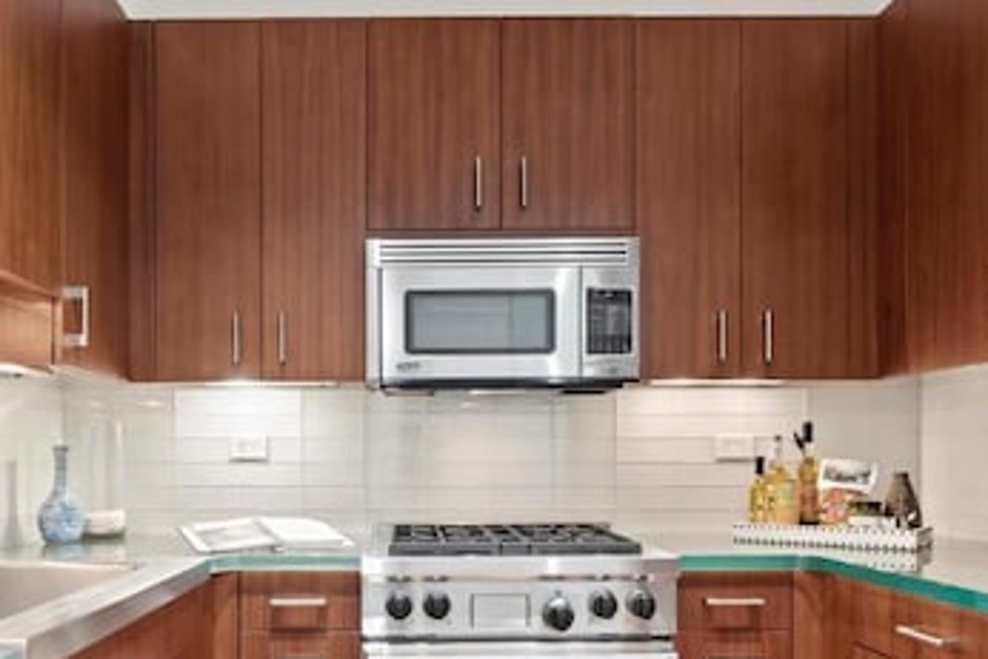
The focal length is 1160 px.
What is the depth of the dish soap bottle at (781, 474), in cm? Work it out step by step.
Endpoints: (782, 434), (783, 524)
True span ≈ 24.5 cm
Apparent span = √((783 − 782)² + (524 − 434)²) = 90 px
Distance = focal length × true span ÷ apparent span = 1160 × 24.5 ÷ 90 = 315.8 cm
